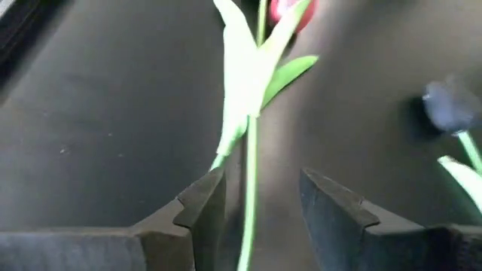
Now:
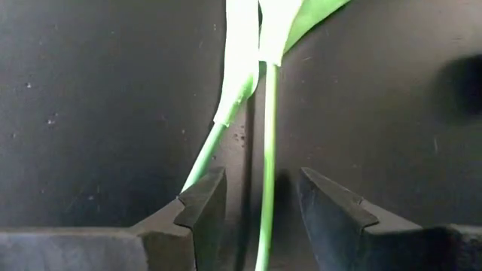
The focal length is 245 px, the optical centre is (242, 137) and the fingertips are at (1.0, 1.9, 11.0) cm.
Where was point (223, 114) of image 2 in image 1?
[223, 147]
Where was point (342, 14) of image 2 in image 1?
[307, 76]
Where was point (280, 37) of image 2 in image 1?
[260, 99]
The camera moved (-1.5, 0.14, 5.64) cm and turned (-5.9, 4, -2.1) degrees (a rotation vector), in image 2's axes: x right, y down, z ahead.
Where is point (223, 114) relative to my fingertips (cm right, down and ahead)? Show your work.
Match in image 1: (223, 147)
Lens distortion: small
Without the rotation = (223, 147) rotated by (5.9, -4, 2.1) degrees = (206, 121)
Shift in x = 206 - 223 = -17 px
Pixels from centre = 206 - 242 = -36 px
Depth = (focal length · move right - pixels from centre · move ahead) / shift = (245 · (-1.5) - (-36) · 5.64) / (-17) = (-367.5 - (-203.04)) / (-17) = -164.46 / (-17) = 9.7 cm
Right of the camera = (x - centre x) · depth / focal length = (223 - 242) · 9.7 / 245 = -0.8 cm
Down from the camera = (y - centre y) · depth / focal length = (114 - 137) · 9.7 / 245 = -0.9 cm
Offset = (right, down, depth) - fingertips = (-0.8, -0.9, 9.7) - (1.0, 1.9, 11.0) = (-1.8, -2.8, -1.3) cm
Would closing now pinch that exact spot? no
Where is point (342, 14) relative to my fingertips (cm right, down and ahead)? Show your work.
Match in image 1: (307, 76)
Lens distortion: small
Without the rotation = (307, 76) rotated by (5.9, -4, 2.1) degrees = (293, 52)
Shift in x = 293 - 342 = -49 px
Pixels from centre = 293 - 242 = 51 px
Depth = (focal length · move right - pixels from centre · move ahead) / shift = (245 · (-1.5) - 51 · 5.64) / (-49) = (-367.5 - 287.64) / (-49) = -655.14 / (-49) = 13.4 cm
Right of the camera = (x - centre x) · depth / focal length = (342 - 242) · 13.4 / 245 = 5.5 cm
Down from the camera = (y - centre y) · depth / focal length = (14 - 137) · 13.4 / 245 = -6.7 cm
Offset = (right, down, depth) - fingertips = (5.5, -6.7, 13.4) - (1.0, 1.9, 11.0) = (4.5, -8.6, 2.4) cm
Would closing now pinch that exact spot? no
